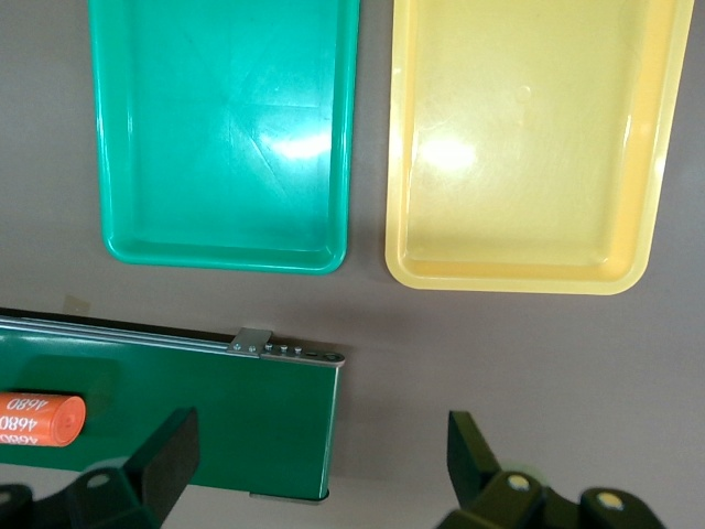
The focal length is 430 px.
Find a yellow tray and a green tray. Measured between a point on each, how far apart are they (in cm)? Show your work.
Yellow tray: at (529, 143), depth ~ 43.0 cm
Green tray: at (226, 132), depth ~ 43.8 cm
Difference across the image ~ 30.9 cm
Depth difference = 43.8 - 43.0 = 0.8 cm
Distance = sqrt(difference across the image**2 + depth difference**2) = sqrt(30.9**2 + 0.8**2) = 30.9 cm
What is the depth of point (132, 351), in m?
0.413
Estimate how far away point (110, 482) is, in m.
0.106
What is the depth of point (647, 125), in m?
0.408
